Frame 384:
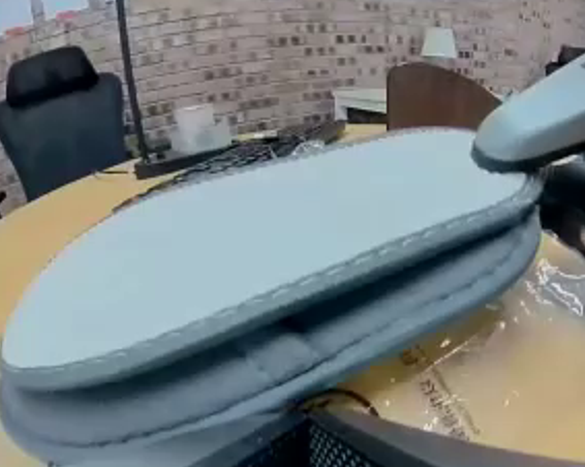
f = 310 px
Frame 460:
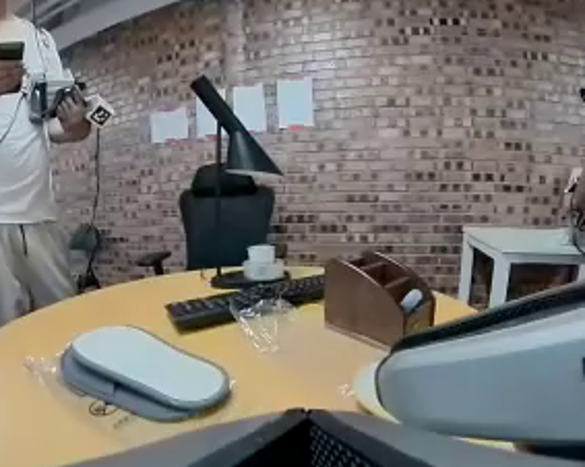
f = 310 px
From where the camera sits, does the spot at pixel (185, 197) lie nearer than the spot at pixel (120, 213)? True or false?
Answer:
true
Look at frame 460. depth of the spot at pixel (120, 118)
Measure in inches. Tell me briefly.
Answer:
Roughly 82.6 in.
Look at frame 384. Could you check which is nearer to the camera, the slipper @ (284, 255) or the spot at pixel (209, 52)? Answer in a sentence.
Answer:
The slipper @ (284, 255) is closest.
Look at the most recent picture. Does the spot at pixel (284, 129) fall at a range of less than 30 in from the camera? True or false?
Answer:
false
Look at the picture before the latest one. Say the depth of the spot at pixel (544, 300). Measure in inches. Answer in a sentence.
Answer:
I'd estimate 5.6 in.
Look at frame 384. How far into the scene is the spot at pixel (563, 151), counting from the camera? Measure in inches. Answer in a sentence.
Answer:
It's 4.2 in away.
